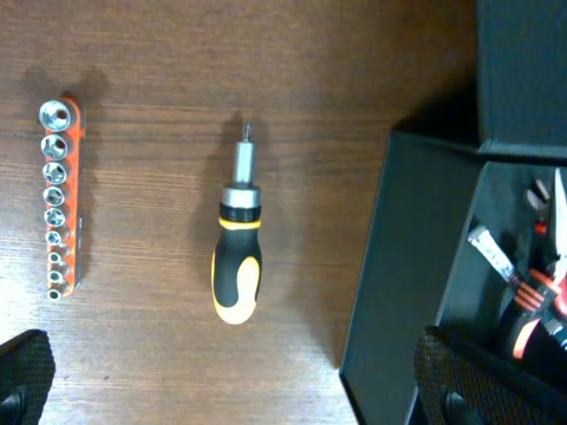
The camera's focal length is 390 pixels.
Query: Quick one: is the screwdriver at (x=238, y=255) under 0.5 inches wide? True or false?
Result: false
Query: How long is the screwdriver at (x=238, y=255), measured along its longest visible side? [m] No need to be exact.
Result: 0.11 metres
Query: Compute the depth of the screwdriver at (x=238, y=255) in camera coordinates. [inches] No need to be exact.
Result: 9 inches
